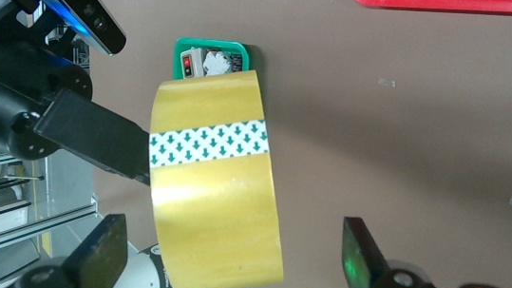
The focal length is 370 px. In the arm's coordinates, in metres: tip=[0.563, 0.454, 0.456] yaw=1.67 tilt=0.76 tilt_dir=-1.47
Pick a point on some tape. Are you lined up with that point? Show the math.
Tape: pixel (215, 184)
Going straight down, the gripper lands at: (238, 224)
Error right in the image ≈ 0.003 m
Error up in the image ≈ 0.023 m
Image right, in the arm's axes = (cos(yaw), sin(yaw)) = (cos(1.67), sin(1.67)) = (-0.099, 0.995)
Image up, in the arm's axes = (-sin(yaw), cos(yaw)) = (-0.995, -0.099)
Move = error right × image right + error up × image up = 0.003 × (-0.099, 0.995) + 0.023 × (-0.995, -0.099) = (-0.023, 0.001) m
New position = tip + move = (0.563, 0.454) + (-0.023, 0.001) = (0.540, 0.455) m
Distance to move = √((-0.023)² + 0.001²) = 0.023 m
Lined up (within 0.02 m)? 0.023 ≥ 0.02, so no
